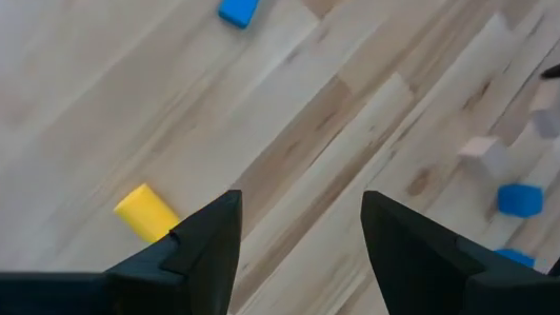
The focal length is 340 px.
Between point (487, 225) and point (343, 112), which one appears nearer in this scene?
point (343, 112)

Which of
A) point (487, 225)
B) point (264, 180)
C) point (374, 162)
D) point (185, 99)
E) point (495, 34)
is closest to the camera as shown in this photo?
point (185, 99)

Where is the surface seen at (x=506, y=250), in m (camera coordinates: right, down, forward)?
(0.282, 0.115, 0.426)

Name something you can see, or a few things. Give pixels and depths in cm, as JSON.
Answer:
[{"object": "yellow block", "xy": [148, 212], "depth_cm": 25.8}]

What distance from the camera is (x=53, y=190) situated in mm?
257

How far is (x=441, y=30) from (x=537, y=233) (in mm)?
298

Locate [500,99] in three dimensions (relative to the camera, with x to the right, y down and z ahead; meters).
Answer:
(0.256, -0.067, 0.393)

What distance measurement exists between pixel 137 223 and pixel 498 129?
0.40 meters

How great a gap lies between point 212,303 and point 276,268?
26.7 cm

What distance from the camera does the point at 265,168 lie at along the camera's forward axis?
31.1 cm

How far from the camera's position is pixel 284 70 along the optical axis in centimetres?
30.4

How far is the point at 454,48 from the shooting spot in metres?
0.36

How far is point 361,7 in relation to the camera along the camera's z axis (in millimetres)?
321

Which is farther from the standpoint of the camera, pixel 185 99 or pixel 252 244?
pixel 252 244

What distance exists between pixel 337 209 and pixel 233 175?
112 millimetres

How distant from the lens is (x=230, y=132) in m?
0.30

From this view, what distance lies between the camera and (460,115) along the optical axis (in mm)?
376

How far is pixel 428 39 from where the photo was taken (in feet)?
1.15
